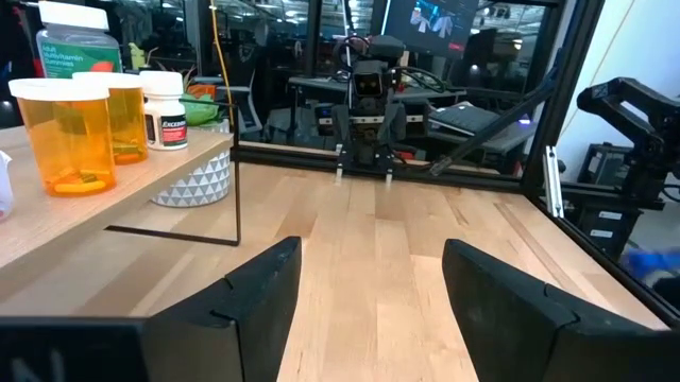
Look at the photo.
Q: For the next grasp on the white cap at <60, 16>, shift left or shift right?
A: left
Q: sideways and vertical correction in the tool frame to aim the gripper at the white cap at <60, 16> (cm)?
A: left by 26.5 cm and up by 10.2 cm
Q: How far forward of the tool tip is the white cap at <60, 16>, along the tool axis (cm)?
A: 24.4 cm
